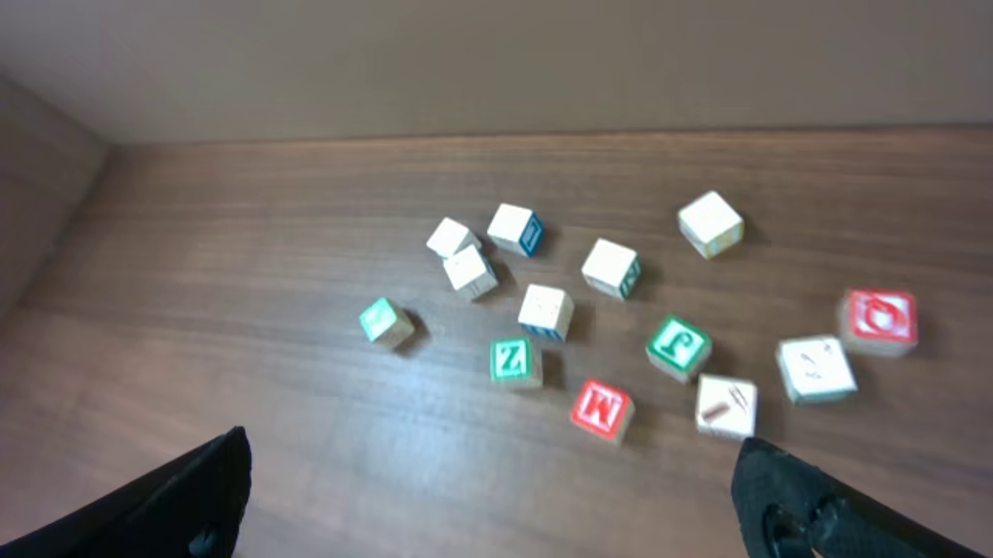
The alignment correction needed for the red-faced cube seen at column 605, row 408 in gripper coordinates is 3 in right and 5 in down.
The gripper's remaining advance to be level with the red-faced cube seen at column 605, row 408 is 7 in.
